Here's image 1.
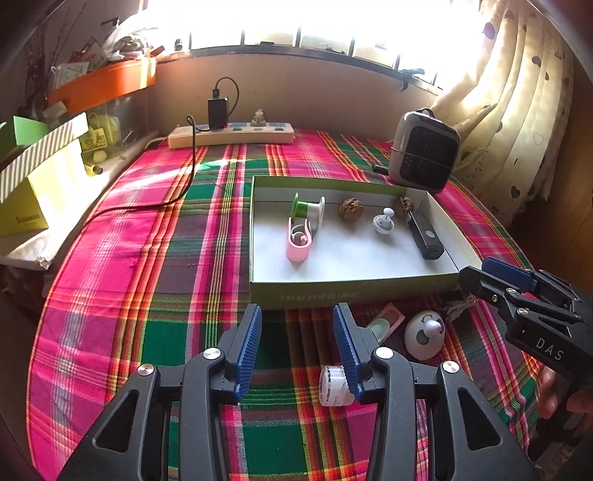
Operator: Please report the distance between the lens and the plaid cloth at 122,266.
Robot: 17.9 cm
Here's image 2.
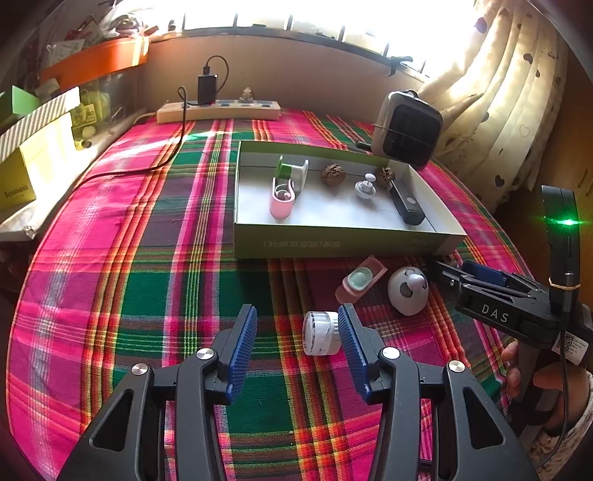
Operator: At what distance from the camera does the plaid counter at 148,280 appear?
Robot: 14.5 cm
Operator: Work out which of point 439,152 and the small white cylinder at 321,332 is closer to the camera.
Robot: the small white cylinder at 321,332
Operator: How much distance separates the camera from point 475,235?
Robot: 28.4 cm
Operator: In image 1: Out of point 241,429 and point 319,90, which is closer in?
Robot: point 241,429
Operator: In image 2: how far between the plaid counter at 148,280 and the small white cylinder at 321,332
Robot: 13.0 cm
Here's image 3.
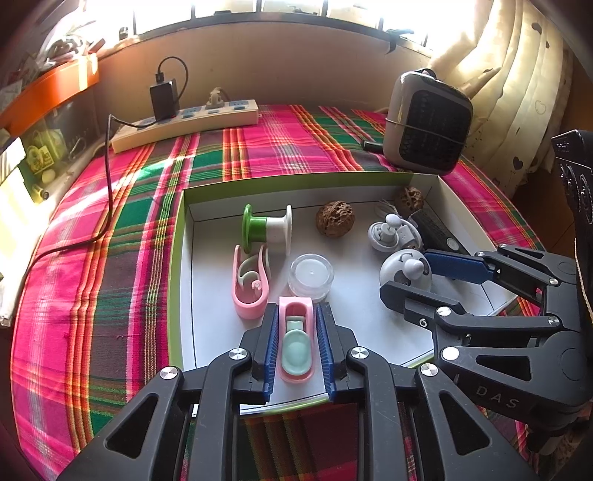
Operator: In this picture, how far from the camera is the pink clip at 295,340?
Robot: 10.5 cm
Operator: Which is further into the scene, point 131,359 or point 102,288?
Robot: point 102,288
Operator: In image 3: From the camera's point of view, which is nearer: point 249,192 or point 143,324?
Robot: point 143,324
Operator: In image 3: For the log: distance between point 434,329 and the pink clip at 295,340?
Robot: 6.9 cm
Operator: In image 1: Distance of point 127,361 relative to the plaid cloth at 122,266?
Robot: 9.9 cm
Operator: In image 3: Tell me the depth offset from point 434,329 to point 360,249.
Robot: 8.2 cm
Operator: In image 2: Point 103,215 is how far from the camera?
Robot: 17.3 cm
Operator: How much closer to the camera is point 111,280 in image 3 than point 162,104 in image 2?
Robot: 31.1 cm
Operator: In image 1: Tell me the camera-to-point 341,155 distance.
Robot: 41.9 cm
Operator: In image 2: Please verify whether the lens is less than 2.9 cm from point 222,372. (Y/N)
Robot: N
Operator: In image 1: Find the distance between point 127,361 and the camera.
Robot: 12.2 cm
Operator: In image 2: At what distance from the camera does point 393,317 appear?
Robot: 16.5 cm
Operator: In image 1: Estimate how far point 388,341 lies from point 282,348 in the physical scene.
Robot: 8.4 cm
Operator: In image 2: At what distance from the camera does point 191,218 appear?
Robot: 19.4 cm
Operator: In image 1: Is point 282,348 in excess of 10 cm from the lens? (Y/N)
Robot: Y
